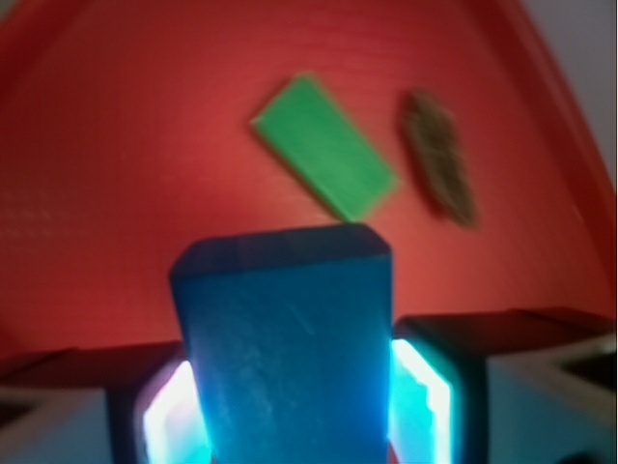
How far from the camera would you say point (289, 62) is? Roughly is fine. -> 12cm.
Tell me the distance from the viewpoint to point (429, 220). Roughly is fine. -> 14cm.
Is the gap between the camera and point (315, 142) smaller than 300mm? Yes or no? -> Yes.
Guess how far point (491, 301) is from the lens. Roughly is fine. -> 16cm.
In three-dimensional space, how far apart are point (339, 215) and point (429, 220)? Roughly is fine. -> 5cm.
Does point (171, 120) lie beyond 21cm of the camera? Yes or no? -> No.
